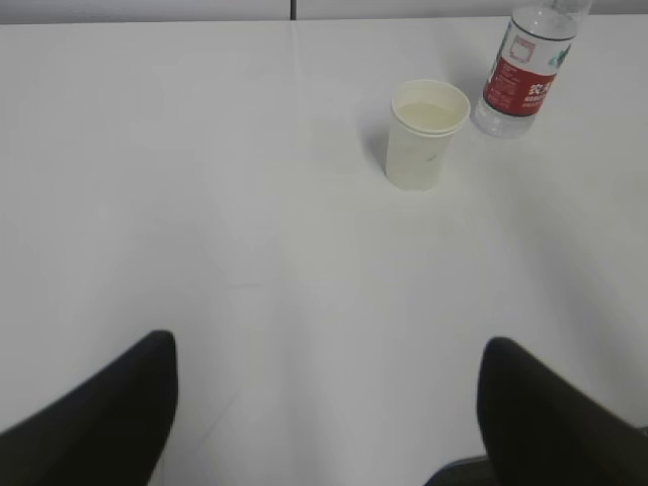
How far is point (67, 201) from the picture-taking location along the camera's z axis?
443 millimetres

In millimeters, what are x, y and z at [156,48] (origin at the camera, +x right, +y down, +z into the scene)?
(-205, -219, 615)

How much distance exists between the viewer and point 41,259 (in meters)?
0.401

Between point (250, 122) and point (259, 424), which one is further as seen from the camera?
point (250, 122)

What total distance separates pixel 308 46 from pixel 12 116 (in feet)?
1.135

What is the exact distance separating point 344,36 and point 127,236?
15.85 inches

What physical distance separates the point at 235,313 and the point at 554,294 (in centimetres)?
25.7

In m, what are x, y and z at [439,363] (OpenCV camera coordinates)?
(0.084, 0.100, 0.362)

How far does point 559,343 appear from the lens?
0.378 metres

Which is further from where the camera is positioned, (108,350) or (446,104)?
(446,104)

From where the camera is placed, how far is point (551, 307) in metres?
0.399

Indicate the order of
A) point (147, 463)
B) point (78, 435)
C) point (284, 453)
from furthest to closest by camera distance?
point (284, 453)
point (147, 463)
point (78, 435)

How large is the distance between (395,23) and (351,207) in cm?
35.9

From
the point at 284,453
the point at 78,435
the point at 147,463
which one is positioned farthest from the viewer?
the point at 284,453

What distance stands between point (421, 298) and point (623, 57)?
1.656 feet

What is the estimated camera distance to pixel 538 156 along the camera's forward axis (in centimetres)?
52.2

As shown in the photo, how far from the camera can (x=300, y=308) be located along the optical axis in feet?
1.264

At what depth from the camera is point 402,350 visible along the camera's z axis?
0.367 m

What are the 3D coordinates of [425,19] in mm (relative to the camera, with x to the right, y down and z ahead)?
(143, -291, 706)

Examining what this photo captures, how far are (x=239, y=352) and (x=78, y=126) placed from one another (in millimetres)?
310

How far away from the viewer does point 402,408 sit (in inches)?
13.33

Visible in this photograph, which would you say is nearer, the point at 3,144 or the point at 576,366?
the point at 576,366

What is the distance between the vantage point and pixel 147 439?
0.308ft
